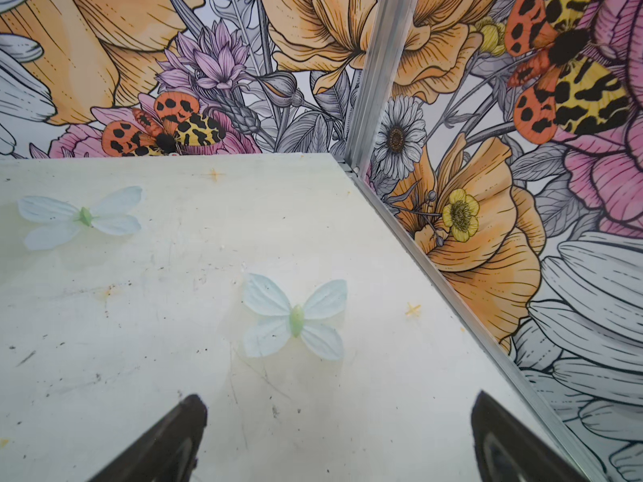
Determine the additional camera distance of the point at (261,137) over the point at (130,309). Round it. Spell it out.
twenty-three centimetres

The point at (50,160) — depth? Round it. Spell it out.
thirty-five centimetres

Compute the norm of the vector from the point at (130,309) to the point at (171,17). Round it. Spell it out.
thirty-one centimetres

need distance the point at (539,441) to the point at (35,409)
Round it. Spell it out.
twenty-seven centimetres

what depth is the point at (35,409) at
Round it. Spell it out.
seventeen centimetres

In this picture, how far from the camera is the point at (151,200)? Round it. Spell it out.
thirty-three centimetres

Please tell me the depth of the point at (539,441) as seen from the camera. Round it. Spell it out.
six centimetres

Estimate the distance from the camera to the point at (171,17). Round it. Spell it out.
thirty-three centimetres

